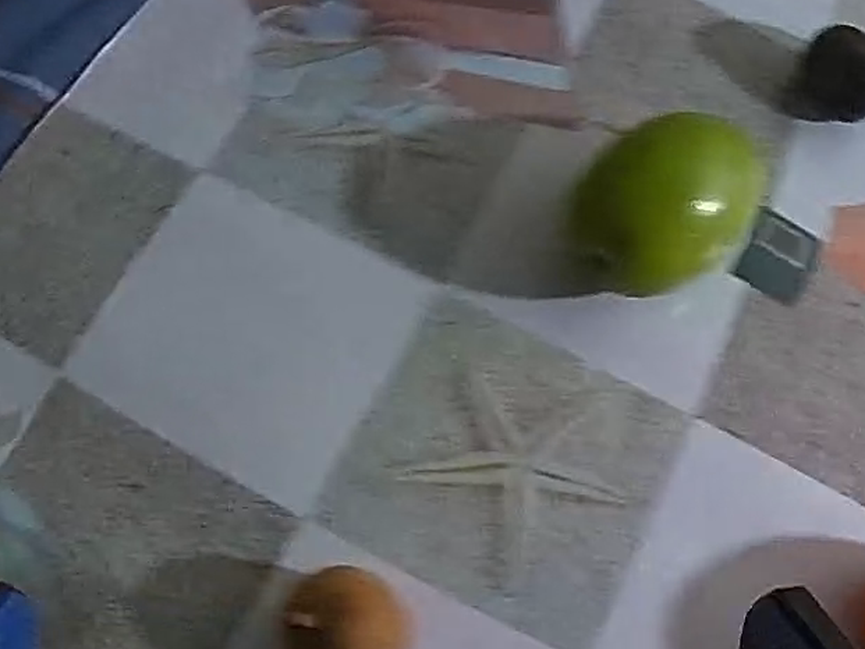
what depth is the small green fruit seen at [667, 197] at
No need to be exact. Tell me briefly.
The camera is 17 cm from the small green fruit seen at [667, 197].
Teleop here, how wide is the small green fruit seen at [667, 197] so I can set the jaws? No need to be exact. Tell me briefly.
It's about 3 cm across.
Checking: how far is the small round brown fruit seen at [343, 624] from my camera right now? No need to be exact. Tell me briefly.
I'd say 15 cm.
